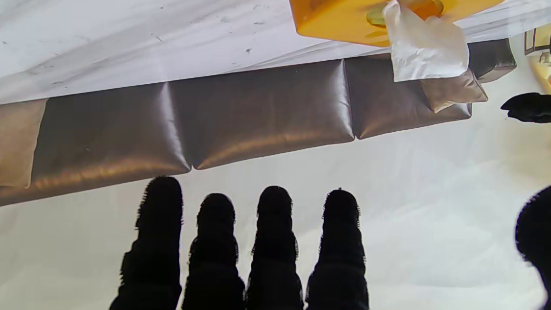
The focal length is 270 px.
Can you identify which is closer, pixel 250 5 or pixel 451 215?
pixel 250 5

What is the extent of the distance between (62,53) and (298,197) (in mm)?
468

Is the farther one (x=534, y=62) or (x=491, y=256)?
(x=534, y=62)

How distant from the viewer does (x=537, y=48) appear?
2.797 feet

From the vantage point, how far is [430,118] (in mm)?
744

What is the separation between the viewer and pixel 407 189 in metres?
0.694

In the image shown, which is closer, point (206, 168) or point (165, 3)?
point (165, 3)

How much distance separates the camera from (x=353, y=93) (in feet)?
2.141

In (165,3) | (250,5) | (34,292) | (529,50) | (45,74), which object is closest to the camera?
(165,3)

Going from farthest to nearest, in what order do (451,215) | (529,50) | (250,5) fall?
(529,50) > (451,215) > (250,5)

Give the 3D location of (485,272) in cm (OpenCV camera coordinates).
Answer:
(57.6, 32.5, 75.2)

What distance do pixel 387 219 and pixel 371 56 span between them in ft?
1.314

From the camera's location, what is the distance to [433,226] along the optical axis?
2.332 feet

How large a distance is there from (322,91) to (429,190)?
1.283ft

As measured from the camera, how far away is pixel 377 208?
0.660 meters

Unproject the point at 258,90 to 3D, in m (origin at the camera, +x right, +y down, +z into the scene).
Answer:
(-0.036, -0.136, 0.569)

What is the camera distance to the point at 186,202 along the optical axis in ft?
1.680

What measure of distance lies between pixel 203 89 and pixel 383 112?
1.434 ft

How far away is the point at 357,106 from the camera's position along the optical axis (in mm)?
655

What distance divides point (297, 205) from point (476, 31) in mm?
586

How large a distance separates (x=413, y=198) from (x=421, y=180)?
55mm

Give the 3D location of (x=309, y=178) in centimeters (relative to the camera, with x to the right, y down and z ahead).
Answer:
(7.6, 5.3, 60.5)

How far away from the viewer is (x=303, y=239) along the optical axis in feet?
1.925
